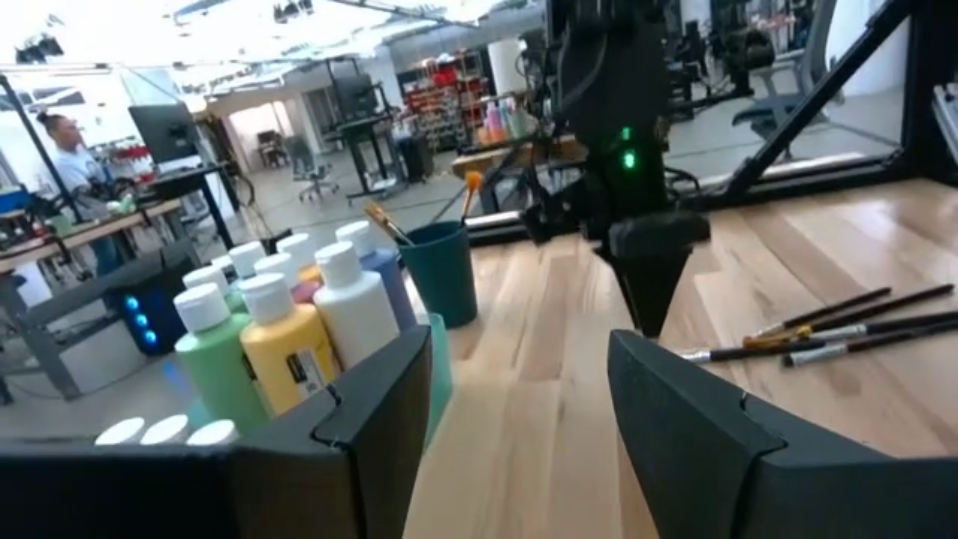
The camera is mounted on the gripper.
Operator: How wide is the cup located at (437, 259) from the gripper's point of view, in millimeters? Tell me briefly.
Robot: The cup located at (437, 259) is roughly 57 mm across.
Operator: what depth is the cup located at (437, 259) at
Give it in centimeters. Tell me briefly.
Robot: The range from the camera to the cup located at (437, 259) is 47.5 cm.
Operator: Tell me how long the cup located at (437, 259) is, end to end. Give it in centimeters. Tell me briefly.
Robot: The actual length of the cup located at (437, 259) is close to 11.4 cm.
